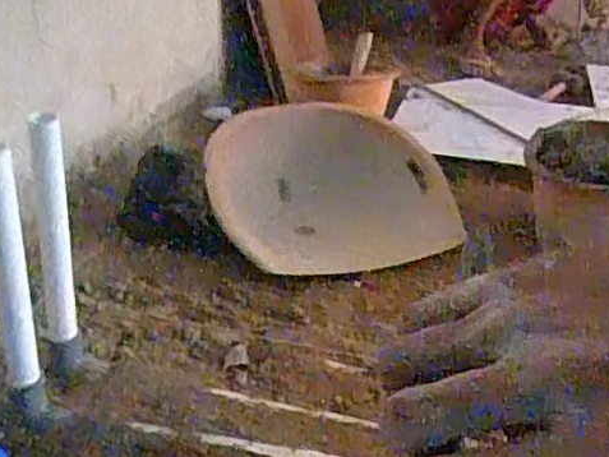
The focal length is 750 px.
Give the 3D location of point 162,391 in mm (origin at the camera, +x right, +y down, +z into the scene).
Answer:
(-167, 192, 889)

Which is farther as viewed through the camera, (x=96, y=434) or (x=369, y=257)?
(x=369, y=257)

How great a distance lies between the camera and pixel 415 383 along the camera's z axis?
99.1 cm

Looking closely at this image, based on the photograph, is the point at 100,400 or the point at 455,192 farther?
the point at 455,192

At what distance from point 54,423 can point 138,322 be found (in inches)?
9.68

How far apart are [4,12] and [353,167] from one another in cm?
67.4

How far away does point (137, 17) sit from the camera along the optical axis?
150.8 cm

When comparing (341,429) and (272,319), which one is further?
(272,319)

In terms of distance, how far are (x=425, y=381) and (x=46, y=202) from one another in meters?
0.530

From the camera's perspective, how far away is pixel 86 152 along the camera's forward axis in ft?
4.286

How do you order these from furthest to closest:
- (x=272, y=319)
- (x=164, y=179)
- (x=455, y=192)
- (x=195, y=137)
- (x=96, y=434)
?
(x=195, y=137)
(x=455, y=192)
(x=164, y=179)
(x=272, y=319)
(x=96, y=434)

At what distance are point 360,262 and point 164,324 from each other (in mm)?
721

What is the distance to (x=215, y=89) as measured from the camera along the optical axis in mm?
1635

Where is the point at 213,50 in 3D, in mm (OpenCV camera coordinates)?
(-190, -373, 1575)

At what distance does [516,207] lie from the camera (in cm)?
123.7

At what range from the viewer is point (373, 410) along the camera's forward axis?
92.3 cm

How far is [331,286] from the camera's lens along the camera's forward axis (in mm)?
1162

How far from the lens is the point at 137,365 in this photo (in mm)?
929

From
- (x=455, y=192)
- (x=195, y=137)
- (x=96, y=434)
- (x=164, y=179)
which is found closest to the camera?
(x=96, y=434)

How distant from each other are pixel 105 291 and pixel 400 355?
0.445 meters

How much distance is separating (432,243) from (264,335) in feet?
2.003

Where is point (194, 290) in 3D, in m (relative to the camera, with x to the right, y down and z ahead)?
(-0.163, 0.092, 1.115)

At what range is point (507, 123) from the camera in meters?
1.824
